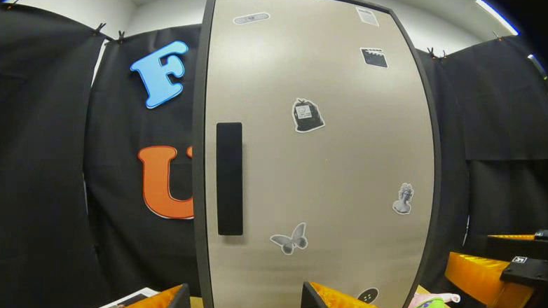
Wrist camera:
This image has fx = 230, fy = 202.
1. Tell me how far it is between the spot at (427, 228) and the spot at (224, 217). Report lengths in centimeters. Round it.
32 centimeters
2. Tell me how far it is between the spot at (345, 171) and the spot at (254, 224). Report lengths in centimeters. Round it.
14 centimeters
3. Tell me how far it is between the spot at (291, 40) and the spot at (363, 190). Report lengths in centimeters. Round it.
27 centimeters
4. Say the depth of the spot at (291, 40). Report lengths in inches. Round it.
12 inches
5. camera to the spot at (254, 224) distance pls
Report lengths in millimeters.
265 millimeters
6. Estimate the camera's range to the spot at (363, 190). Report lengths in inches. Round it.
11 inches
